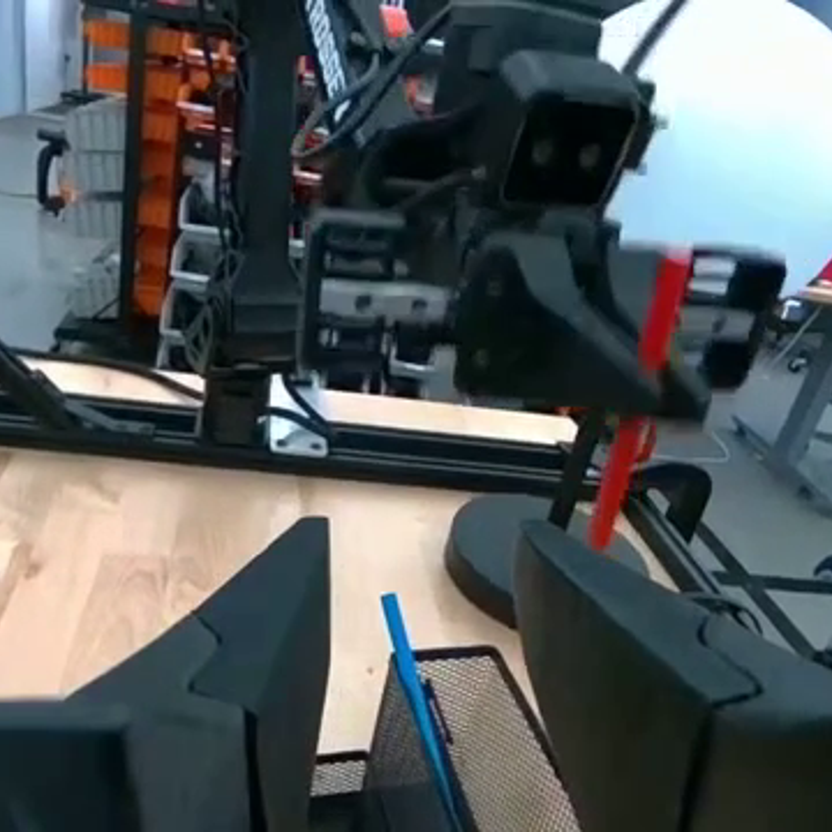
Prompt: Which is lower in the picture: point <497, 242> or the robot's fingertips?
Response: the robot's fingertips

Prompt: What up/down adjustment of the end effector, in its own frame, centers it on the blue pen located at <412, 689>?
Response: 16 cm down

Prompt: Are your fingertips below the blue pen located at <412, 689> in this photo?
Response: no

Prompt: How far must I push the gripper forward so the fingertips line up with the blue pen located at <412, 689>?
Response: around 16 cm

